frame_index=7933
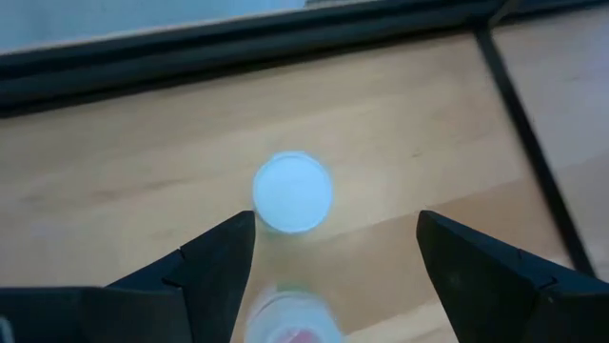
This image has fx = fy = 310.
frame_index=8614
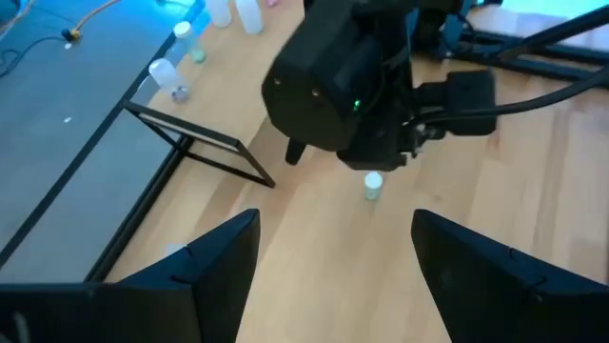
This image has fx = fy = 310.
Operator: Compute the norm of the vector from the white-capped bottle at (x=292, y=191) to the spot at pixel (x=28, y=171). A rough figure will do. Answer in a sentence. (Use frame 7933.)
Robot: The spot at pixel (x=28, y=171) lies at a distance from the white-capped bottle at (x=292, y=191) of about 5 inches.
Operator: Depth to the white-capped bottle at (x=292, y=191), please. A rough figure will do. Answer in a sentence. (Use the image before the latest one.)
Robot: The z-distance from the camera to the white-capped bottle at (x=292, y=191) is 4 inches.
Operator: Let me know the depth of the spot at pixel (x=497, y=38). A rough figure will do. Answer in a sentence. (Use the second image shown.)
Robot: Measured from the camera, the spot at pixel (x=497, y=38) is 24 inches away.
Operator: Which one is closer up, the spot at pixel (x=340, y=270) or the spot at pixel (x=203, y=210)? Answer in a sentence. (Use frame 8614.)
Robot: Between the spot at pixel (x=340, y=270) and the spot at pixel (x=203, y=210), the one that comes first in depth is the spot at pixel (x=340, y=270).
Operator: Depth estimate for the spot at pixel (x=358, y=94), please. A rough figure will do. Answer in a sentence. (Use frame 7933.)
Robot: From where the picture was taken, the spot at pixel (x=358, y=94) is about 7 inches away.
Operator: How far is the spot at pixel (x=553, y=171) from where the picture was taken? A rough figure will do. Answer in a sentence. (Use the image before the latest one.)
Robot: The depth of the spot at pixel (x=553, y=171) is 7 inches.
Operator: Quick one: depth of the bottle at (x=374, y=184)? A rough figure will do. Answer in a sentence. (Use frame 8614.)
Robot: The estimated depth of the bottle at (x=374, y=184) from the camera is 18 inches.
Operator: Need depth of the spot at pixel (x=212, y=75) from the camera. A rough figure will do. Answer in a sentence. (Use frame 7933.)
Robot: Along the camera's viewing axis, the spot at pixel (x=212, y=75) is 7 inches out.
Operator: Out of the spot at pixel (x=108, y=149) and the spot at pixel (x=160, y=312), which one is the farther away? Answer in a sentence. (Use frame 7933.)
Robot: Comparing the spot at pixel (x=160, y=312) and the spot at pixel (x=108, y=149), the more distant object is the spot at pixel (x=108, y=149).
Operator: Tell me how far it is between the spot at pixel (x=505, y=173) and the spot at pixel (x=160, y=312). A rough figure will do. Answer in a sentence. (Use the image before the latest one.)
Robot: From the spot at pixel (x=505, y=173) to the spot at pixel (x=160, y=312) it is 8 inches.
